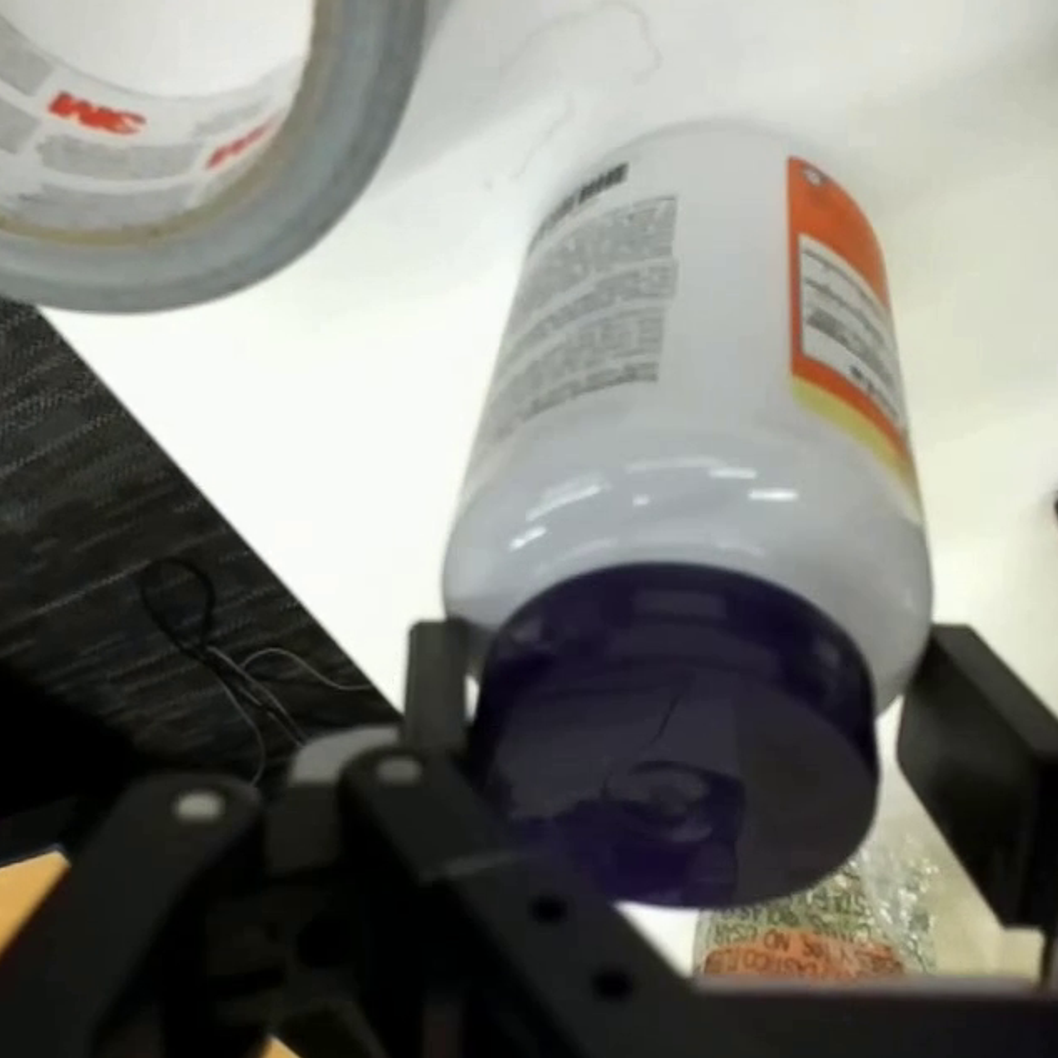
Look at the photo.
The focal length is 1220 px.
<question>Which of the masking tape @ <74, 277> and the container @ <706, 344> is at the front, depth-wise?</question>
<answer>The container.</answer>
